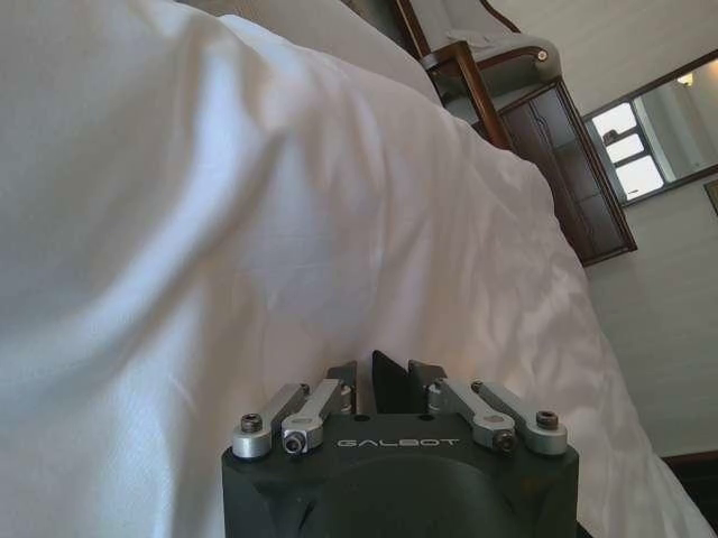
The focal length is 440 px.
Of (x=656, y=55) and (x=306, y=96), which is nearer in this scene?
(x=306, y=96)

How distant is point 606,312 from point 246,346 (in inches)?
142.01

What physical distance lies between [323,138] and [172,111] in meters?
0.064

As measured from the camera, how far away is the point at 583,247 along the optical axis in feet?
9.151

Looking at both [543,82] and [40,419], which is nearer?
[40,419]

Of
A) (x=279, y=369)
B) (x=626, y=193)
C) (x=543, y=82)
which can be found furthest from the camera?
(x=626, y=193)

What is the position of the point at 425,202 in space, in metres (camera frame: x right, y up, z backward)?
(0.037, 0.043, -0.256)

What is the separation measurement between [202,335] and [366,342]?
4.36 inches

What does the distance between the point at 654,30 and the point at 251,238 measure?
11.943 feet

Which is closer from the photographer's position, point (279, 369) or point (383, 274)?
point (279, 369)

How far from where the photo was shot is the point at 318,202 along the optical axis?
172 mm

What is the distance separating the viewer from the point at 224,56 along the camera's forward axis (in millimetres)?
139

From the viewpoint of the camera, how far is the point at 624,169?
118.63 inches

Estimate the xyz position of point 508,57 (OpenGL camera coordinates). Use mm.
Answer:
(853, 1273, -2554)

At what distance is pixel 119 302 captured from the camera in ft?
0.373

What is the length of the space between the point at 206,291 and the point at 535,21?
12.124 feet

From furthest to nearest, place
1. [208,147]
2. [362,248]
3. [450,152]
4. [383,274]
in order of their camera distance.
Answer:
[450,152], [383,274], [362,248], [208,147]

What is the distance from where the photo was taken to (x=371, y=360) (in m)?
0.229

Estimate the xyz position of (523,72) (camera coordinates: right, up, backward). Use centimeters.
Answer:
(99.2, 125.6, -270.2)

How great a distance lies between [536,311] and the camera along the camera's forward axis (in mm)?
576

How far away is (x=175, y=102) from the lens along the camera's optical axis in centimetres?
12.2

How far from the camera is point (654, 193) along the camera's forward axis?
295.9 cm

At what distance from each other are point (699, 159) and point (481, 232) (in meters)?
3.244
